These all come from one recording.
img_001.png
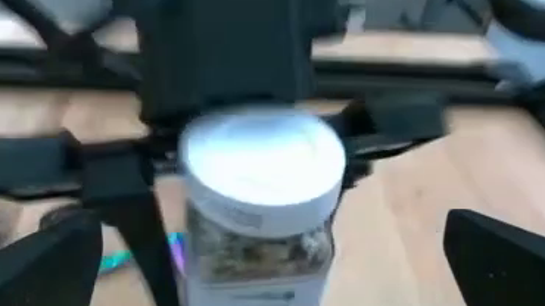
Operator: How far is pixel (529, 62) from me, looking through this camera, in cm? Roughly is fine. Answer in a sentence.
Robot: The estimated depth of pixel (529, 62) from the camera is 173 centimeters.
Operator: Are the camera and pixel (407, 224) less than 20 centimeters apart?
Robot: no
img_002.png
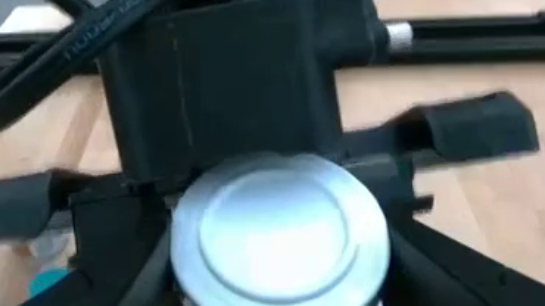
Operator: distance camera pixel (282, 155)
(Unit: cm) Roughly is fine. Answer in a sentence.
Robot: Pixel (282, 155) has a depth from the camera of 10 centimeters.
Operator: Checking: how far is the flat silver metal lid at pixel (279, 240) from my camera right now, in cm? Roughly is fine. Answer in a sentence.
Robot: Looking through the camera, the flat silver metal lid at pixel (279, 240) is about 9 centimeters away.
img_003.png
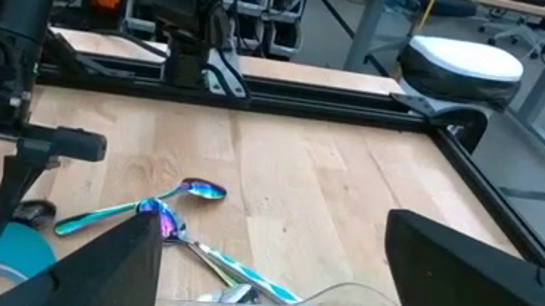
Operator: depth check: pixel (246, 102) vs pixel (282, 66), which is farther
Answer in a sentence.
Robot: Of pixel (246, 102) and pixel (282, 66), the more distant from the viewpoint is pixel (282, 66).
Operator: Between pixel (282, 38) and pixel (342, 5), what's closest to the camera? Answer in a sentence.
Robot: Of pixel (282, 38) and pixel (342, 5), the shallower in depth is pixel (282, 38).
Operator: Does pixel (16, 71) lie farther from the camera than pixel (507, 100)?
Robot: no
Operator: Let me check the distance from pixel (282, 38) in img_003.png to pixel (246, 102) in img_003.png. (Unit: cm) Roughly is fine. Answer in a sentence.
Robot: The 3D distance between pixel (282, 38) in img_003.png and pixel (246, 102) in img_003.png comes to 178 centimeters.
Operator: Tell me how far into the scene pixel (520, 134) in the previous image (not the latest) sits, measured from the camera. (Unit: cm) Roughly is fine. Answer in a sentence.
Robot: The picture puts pixel (520, 134) in the previous image (not the latest) at a depth of 15 centimeters.
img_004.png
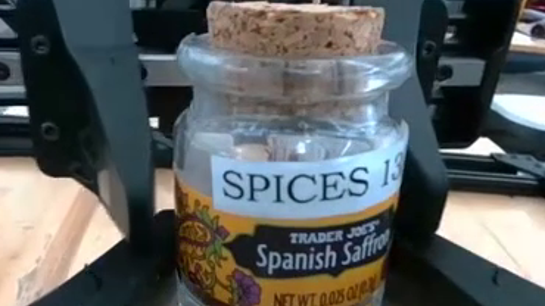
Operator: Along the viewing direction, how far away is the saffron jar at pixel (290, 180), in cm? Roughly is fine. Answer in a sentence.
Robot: The saffron jar at pixel (290, 180) lies at roughly 7 centimeters from the camera.
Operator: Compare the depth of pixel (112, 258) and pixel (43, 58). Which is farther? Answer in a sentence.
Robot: Looking at pixel (112, 258) and pixel (43, 58), the one further back is pixel (43, 58).
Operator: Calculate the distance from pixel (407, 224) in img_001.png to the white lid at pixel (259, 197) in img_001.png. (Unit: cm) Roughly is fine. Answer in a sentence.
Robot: The Euclidean distance from pixel (407, 224) in img_001.png to the white lid at pixel (259, 197) in img_001.png measures 34 centimeters.
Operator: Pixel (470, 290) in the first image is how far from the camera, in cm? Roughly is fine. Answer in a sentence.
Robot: In camera coordinates, pixel (470, 290) in the first image has a depth of 10 centimeters.
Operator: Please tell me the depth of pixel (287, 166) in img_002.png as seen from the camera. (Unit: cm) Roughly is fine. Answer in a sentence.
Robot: The camera sees pixel (287, 166) in img_002.png at a depth of 10 centimeters.
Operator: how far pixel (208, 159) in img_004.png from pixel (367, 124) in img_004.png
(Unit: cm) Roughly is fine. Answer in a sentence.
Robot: Measured point to point, pixel (208, 159) in img_004.png and pixel (367, 124) in img_004.png are 3 centimeters apart.
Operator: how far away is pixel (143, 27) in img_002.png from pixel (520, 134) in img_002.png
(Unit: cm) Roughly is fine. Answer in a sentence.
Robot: As the crow flies, pixel (520, 134) in img_002.png to pixel (143, 27) in img_002.png is 11 centimeters.
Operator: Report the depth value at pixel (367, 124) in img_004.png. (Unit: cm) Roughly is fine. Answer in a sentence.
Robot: Looking through the camera, pixel (367, 124) in img_004.png is about 8 centimeters away.
